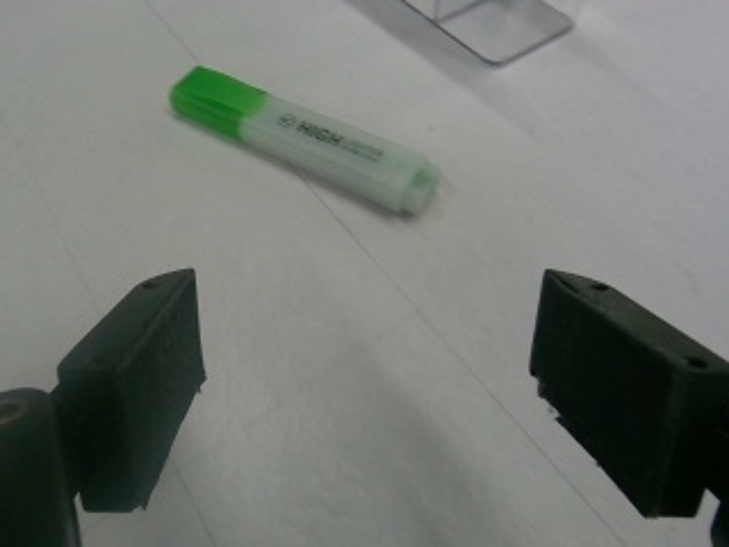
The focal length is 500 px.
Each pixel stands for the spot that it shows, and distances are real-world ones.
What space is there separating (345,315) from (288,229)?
0.139ft

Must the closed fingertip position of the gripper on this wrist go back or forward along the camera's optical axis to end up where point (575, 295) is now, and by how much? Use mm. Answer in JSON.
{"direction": "back", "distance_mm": 24}

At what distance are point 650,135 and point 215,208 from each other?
0.186 m

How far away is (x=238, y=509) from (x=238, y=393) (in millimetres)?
34

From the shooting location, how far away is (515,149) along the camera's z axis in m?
0.214

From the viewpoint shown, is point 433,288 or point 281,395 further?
point 433,288

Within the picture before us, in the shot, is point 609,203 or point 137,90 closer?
point 609,203

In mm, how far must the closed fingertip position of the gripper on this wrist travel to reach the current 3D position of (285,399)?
61

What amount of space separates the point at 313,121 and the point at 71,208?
10.4 cm

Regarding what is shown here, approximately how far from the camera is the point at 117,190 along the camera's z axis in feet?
0.640

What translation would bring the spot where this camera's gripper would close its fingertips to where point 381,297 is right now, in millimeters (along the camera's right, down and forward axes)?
(7, 2, 64)

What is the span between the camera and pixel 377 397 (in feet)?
0.523

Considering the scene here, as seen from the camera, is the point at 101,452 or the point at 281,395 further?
the point at 281,395

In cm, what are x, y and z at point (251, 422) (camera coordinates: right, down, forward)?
(-3.6, 4.7, 15.3)

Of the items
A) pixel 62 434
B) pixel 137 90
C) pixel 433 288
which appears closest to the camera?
pixel 62 434

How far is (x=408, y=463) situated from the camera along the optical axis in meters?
0.150

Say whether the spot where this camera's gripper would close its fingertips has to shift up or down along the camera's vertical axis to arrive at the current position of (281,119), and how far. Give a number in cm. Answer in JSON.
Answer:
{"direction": "up", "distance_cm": 6.9}

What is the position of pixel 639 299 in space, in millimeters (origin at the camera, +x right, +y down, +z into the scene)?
(96, 9, 182)

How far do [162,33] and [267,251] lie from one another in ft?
0.490

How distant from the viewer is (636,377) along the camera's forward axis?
0.076 metres

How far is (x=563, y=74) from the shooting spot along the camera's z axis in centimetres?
23.9

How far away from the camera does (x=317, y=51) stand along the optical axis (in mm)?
242

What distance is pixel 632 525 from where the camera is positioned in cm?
14.6

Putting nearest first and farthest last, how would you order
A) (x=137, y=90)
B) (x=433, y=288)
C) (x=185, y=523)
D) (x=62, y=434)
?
(x=62, y=434) → (x=185, y=523) → (x=433, y=288) → (x=137, y=90)

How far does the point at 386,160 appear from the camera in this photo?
18.8 cm

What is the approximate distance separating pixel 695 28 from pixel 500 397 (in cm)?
22.4

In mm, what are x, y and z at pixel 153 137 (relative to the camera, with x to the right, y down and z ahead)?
(-93, -60, 210)
